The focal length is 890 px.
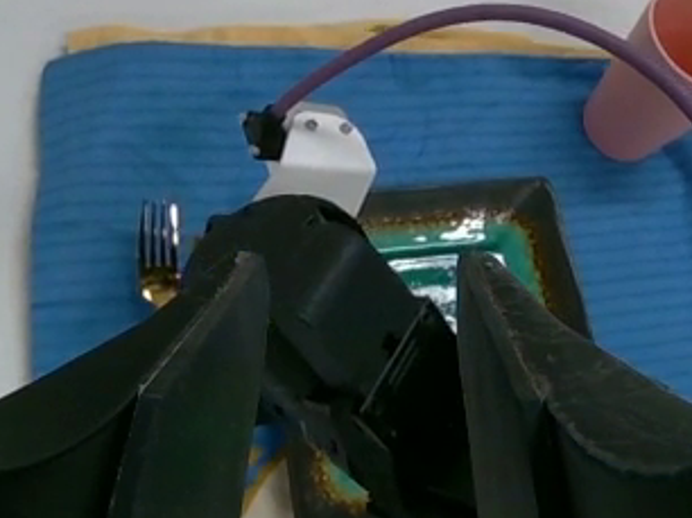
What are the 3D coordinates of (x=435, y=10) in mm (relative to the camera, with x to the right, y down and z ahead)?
(68, -188, 652)

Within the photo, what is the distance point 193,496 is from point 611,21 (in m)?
0.67

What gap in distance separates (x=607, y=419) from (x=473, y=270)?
0.170ft

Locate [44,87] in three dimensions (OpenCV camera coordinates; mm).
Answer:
(-193, -110, 566)

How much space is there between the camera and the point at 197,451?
0.10 meters

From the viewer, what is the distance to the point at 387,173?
0.60 m

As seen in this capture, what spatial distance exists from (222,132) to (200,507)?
0.49 m

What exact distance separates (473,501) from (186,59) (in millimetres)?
381

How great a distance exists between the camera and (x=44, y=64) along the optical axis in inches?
22.68

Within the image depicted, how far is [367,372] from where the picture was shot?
0.985 feet

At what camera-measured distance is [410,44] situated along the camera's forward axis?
0.62 m

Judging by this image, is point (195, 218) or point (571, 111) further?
point (571, 111)

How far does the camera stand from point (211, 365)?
0.11 m

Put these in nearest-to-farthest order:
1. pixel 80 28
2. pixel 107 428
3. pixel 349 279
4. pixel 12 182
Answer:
pixel 107 428, pixel 349 279, pixel 12 182, pixel 80 28

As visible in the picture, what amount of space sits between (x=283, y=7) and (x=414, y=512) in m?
0.42

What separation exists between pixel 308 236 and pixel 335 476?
0.857ft

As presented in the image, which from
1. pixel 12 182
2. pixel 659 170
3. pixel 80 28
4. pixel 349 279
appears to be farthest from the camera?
pixel 659 170

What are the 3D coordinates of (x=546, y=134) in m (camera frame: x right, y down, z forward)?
(0.146, -0.091, 0.633)

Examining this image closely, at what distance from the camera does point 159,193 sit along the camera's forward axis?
0.56 m

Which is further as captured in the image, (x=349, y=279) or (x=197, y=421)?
(x=349, y=279)

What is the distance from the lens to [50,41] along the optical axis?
582mm

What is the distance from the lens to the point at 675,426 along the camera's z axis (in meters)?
0.07

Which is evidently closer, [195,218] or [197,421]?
[197,421]
